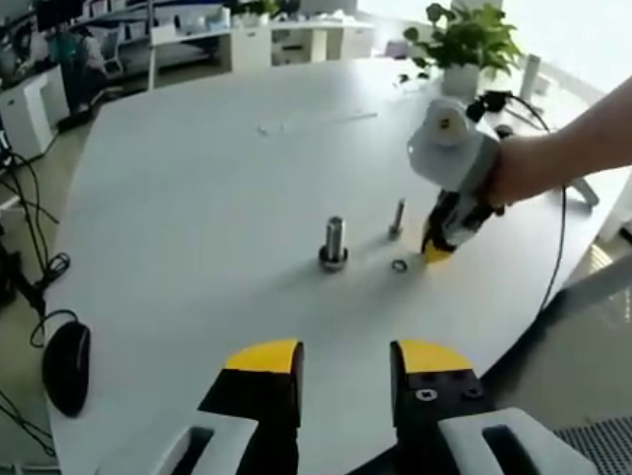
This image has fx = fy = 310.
(1) Would you say the spot at (282,116) or the spot at (470,121) is farther from the camera?
A: the spot at (470,121)
B: the spot at (282,116)
Solution: B
(2) Work out whether the spot at (301,176) or the spot at (185,48) is the more distant one.
A: the spot at (301,176)
B: the spot at (185,48)
Solution: B
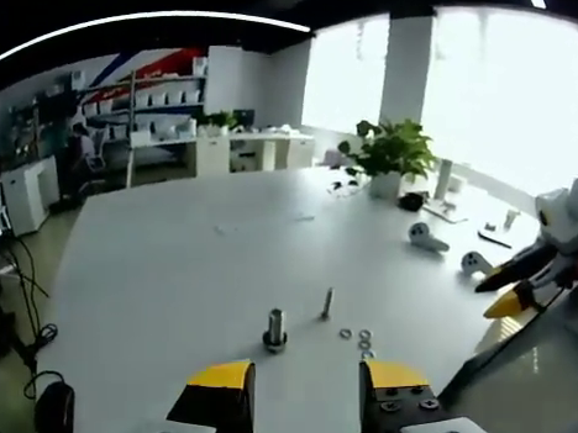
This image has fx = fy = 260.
(3) Would you say the spot at (304,205) or the spot at (514,300) is farther from the camera?
A: the spot at (514,300)
B: the spot at (304,205)
Solution: B
(4) Work out whether the spot at (283,191) or the spot at (117,420) is the more distant one.
A: the spot at (283,191)
B: the spot at (117,420)
Solution: A
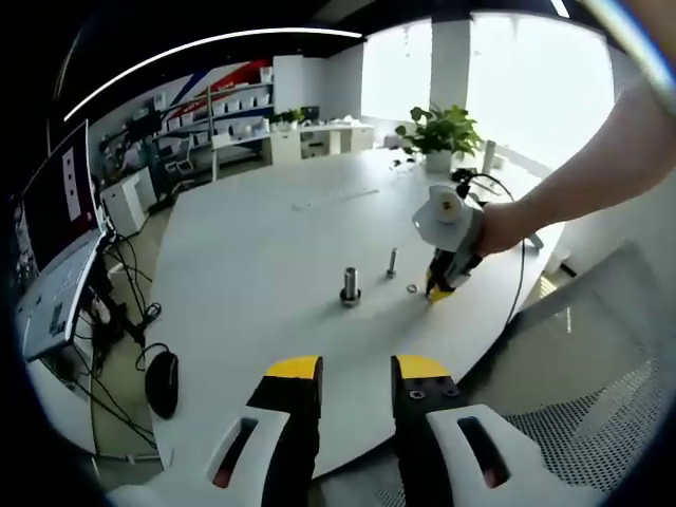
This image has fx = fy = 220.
(5) Would you say the spot at (389,120) or the spot at (336,448) is farther from the camera?
A: the spot at (389,120)
B: the spot at (336,448)
Solution: A
(6) Work out whether the spot at (385,104) or the spot at (471,96) is the more distant one.
A: the spot at (385,104)
B: the spot at (471,96)
Solution: A
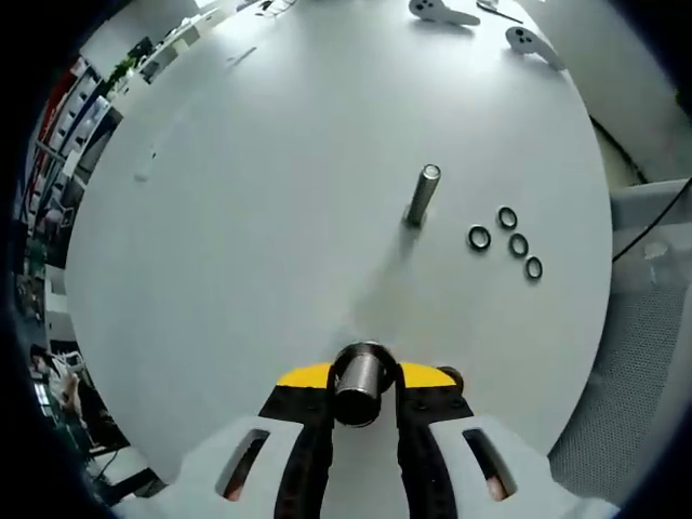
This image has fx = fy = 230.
(7) Would you say the spot at (288,114) or the spot at (269,278) is farther from the camera?
A: the spot at (269,278)
B: the spot at (288,114)
Solution: B
